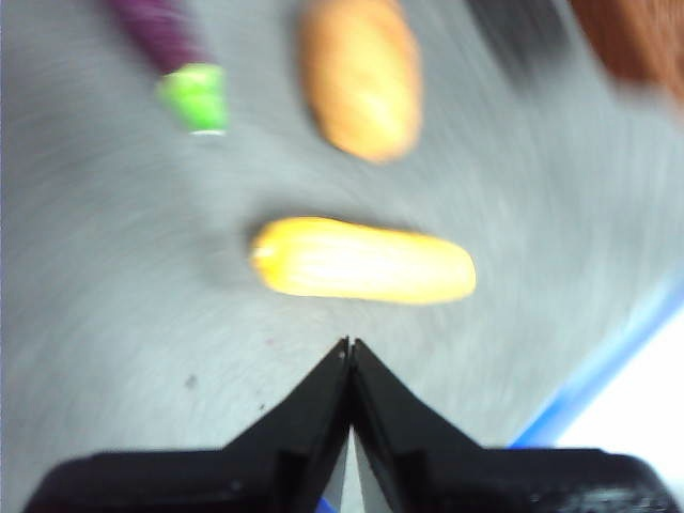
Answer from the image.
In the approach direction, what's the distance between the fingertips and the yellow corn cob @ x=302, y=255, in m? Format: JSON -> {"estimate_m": 0.108}
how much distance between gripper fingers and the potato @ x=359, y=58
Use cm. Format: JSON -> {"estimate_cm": 17.4}
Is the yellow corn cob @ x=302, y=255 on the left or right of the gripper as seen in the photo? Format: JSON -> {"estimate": "left"}
